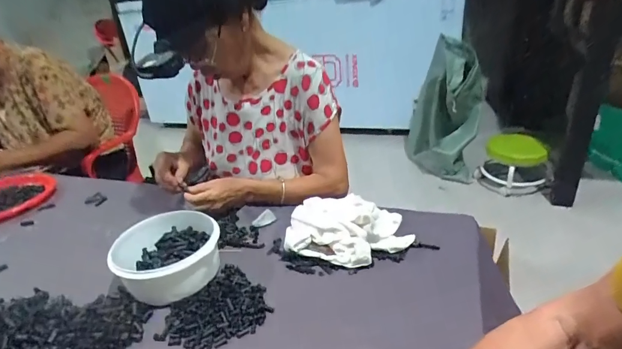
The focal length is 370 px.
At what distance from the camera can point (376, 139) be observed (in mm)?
2402

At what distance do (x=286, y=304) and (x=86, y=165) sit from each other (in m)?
0.991

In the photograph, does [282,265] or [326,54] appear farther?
[326,54]

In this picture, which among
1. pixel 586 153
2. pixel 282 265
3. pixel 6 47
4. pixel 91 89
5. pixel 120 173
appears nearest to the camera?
pixel 282 265

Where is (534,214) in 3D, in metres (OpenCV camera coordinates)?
(0.990, 0.177, 1.659)

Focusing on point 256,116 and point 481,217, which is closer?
point 256,116

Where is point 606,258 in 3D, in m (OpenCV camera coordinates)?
(1.241, 0.355, 1.576)

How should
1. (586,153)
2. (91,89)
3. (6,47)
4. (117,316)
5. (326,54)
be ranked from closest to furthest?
(117,316) < (6,47) < (91,89) < (586,153) < (326,54)

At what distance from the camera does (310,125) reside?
0.754m

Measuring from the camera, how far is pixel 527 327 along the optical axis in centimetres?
35.4

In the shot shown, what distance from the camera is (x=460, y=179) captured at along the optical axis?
1903 mm

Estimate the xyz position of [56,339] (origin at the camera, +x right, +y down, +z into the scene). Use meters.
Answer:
(-0.325, 0.210, 0.478)

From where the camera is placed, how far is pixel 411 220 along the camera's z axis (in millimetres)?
682

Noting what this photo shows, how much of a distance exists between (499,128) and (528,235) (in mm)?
588

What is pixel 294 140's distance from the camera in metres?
0.783

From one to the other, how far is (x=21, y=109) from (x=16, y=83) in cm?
8.3

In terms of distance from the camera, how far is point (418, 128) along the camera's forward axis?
7.475ft

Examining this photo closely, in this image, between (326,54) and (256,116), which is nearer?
(256,116)

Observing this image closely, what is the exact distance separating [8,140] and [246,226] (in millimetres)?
964

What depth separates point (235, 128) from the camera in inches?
31.80

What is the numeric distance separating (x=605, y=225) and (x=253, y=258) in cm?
164.9

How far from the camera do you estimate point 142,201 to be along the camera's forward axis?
34.98 inches

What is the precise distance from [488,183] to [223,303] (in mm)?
1543
